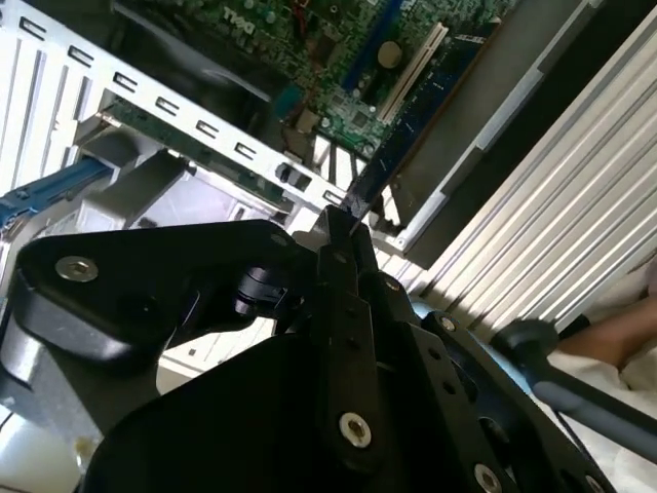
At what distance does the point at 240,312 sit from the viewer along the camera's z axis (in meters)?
0.10

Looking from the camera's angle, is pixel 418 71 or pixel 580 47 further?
pixel 418 71

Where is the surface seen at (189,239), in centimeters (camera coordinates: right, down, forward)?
(-3.2, -0.1, 9.4)

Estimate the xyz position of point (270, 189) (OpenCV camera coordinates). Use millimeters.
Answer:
(-48, -48, 343)

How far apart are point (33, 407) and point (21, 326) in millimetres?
16

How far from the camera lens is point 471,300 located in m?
0.47

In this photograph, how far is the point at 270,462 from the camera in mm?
61

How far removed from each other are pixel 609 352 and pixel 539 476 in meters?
0.76

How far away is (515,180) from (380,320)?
349 millimetres

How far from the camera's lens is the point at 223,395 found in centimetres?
6.7

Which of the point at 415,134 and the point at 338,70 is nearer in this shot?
the point at 415,134

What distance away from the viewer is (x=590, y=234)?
42.8 cm

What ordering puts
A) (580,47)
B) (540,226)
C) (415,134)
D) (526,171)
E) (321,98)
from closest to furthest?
(415,134) → (580,47) → (321,98) → (526,171) → (540,226)

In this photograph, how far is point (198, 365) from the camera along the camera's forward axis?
0.53 meters

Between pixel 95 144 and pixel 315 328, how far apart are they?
35.9cm

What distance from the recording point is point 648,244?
1.452 feet

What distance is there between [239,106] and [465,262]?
0.31 metres

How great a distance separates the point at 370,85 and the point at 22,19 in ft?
0.78

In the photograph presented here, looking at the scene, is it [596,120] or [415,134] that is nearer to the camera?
[415,134]

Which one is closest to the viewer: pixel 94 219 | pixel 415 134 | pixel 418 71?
pixel 415 134

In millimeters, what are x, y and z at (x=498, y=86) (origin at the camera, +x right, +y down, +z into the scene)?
(119, -111, 281)

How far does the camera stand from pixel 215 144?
0.21m

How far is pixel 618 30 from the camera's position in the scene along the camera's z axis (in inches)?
7.29
